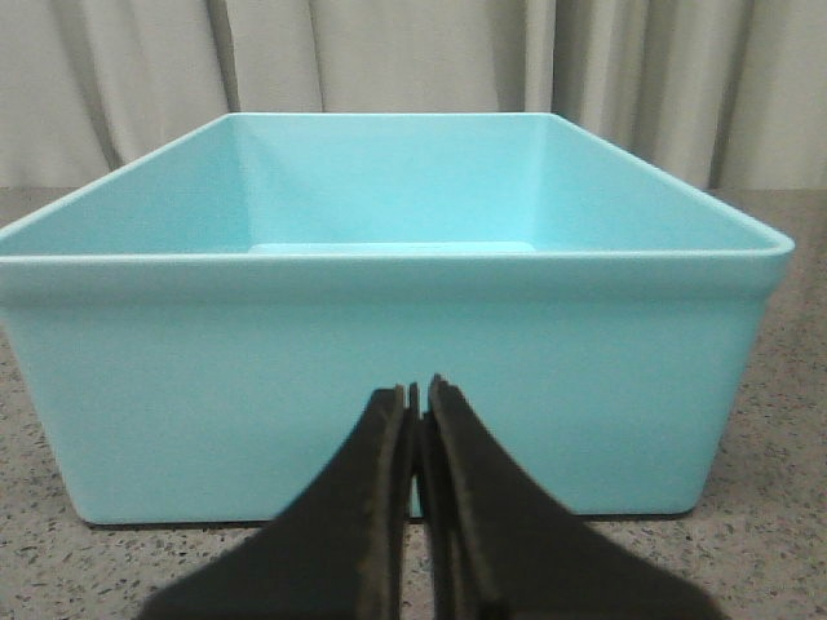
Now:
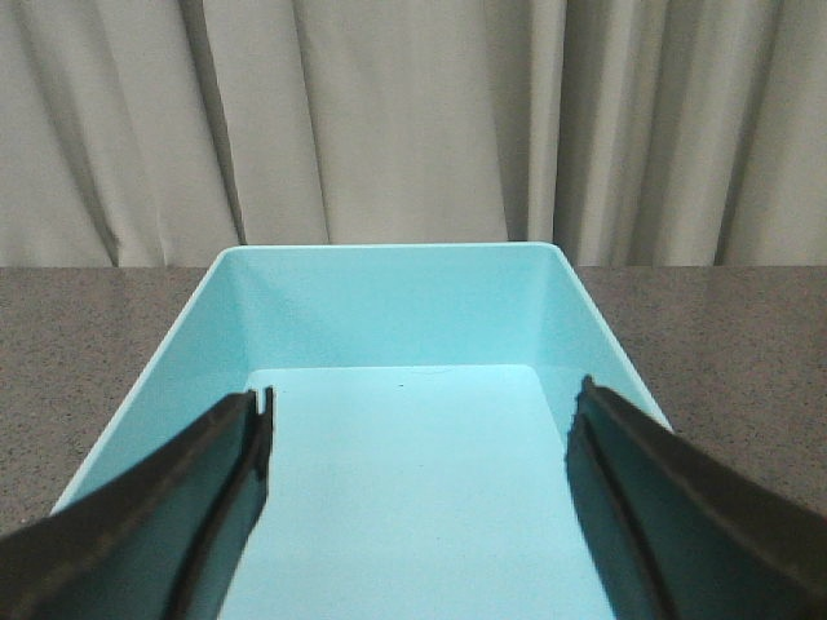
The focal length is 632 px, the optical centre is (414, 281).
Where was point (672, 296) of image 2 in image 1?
hidden
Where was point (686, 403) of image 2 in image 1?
hidden
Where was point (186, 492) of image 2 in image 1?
on the gripper
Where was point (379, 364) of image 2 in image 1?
[379, 242]
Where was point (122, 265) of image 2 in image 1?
hidden
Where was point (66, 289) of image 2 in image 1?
hidden
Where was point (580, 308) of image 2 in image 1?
[578, 141]
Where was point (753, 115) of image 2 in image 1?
[743, 37]
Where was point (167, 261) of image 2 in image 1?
hidden
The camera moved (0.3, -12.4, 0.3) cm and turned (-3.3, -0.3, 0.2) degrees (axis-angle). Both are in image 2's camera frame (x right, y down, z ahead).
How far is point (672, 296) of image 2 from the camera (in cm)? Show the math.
In image 1: hidden, so can't triangulate
Estimated depth ≈ 60.1 cm
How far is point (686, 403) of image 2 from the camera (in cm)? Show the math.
In image 1: hidden, so can't triangulate
Estimated depth ≈ 45.2 cm
